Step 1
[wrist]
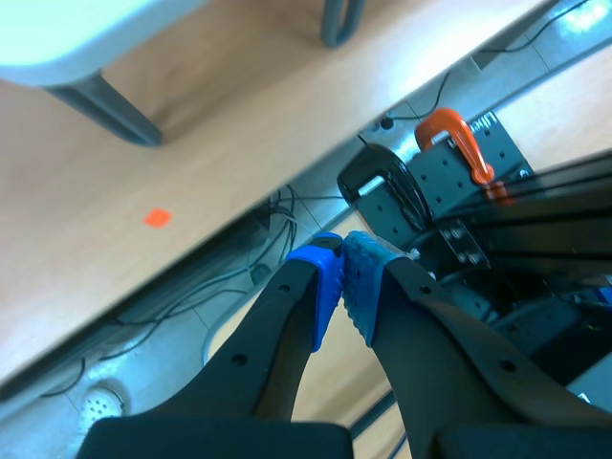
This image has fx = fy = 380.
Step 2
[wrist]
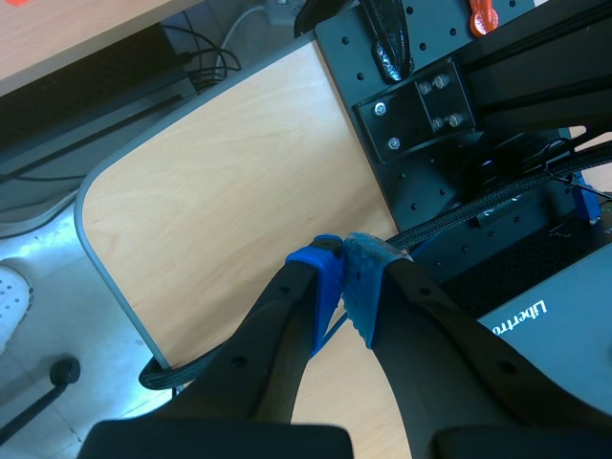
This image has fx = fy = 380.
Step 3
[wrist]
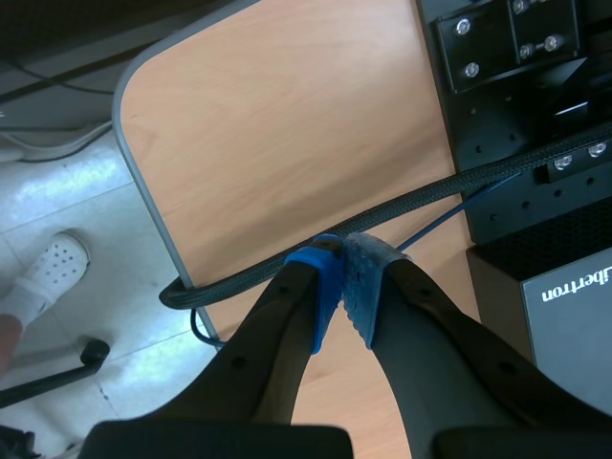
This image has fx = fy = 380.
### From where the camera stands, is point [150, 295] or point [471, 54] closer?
point [471, 54]

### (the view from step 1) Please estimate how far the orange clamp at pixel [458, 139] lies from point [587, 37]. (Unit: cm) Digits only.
130

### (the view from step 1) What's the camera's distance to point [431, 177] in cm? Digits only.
42

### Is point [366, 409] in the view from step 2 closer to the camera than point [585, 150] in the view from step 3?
no

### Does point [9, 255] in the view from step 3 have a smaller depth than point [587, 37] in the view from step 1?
yes

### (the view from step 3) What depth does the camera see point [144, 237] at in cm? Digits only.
107

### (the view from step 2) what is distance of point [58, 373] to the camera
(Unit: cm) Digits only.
106

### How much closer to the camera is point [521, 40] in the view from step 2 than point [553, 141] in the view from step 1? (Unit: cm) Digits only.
24

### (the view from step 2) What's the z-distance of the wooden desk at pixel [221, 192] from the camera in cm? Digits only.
31

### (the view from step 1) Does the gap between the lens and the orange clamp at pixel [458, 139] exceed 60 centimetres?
no

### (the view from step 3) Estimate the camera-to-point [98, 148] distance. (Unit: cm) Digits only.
99

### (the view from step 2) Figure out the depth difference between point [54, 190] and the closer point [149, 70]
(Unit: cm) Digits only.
33

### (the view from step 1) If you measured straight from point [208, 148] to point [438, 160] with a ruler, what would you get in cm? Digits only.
26

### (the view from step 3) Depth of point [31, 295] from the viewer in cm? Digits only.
100

